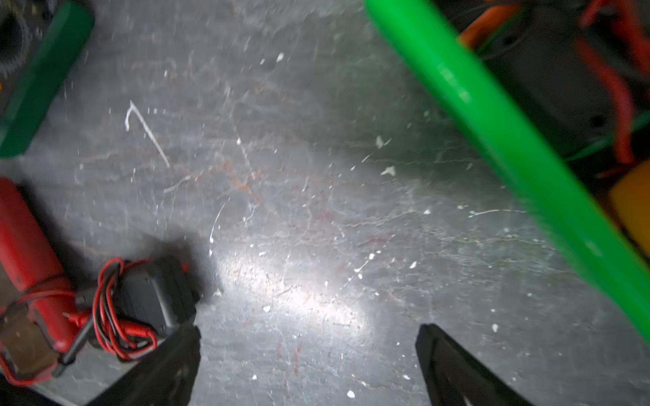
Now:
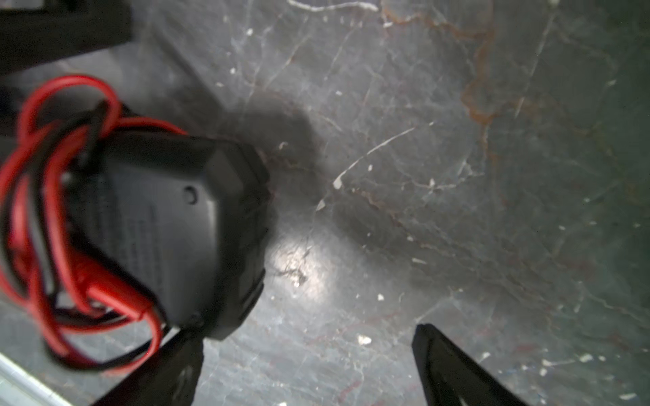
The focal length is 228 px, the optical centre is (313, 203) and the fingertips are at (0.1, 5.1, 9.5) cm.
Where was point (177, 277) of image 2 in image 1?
[153, 313]
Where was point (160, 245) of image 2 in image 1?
[143, 303]
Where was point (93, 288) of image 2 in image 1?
[128, 329]
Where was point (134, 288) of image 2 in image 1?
[141, 324]
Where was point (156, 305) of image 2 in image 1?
[151, 328]
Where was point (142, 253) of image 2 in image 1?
[139, 309]
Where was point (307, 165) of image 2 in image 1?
[197, 239]
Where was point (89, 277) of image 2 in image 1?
[125, 326]
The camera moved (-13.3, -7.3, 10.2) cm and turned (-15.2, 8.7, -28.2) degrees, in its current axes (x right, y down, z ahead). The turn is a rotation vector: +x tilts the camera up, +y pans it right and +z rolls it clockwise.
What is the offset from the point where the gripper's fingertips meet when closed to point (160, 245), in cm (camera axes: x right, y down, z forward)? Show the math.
In image 1: (143, 303)
Lens distortion: small, but non-square pixels can throw off triangulation
Depth ≈ 7.6 cm
Right of the camera = (x − centre x) × depth ÷ focal length = (160 − 313) × 7.6 ÷ 228 = -5.1 cm
Down from the camera = (y − centre y) × depth ÷ focal length = (245 − 203) × 7.6 ÷ 228 = 1.4 cm
Offset = (right, down, depth) − fingertips = (-5.1, 1.4, 7.6) − (0.1, 5.1, 9.5) = (-5.2, -3.7, -1.9) cm
Between the fingers? no
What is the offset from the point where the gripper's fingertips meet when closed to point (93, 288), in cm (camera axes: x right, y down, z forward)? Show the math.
In image 1: (128, 329)
Lens distortion: small, but non-square pixels can throw off triangulation
Depth ≈ 7.8 cm
Right of the camera ≈ -7.5 cm
Down from the camera ≈ 2.7 cm
Offset = (right, down, depth) − fingertips = (-7.5, 2.7, 7.8) − (0.1, 5.1, 9.5) = (-7.6, -2.4, -1.7) cm
Between the fingers? no
